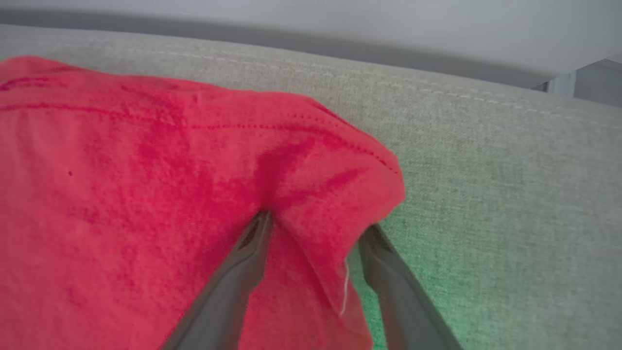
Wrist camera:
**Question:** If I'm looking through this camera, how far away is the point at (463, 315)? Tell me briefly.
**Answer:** About 107 millimeters.

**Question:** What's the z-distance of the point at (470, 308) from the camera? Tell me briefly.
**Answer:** 108 millimeters or so.

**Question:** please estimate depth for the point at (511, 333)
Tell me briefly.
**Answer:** About 105 millimeters from the camera.

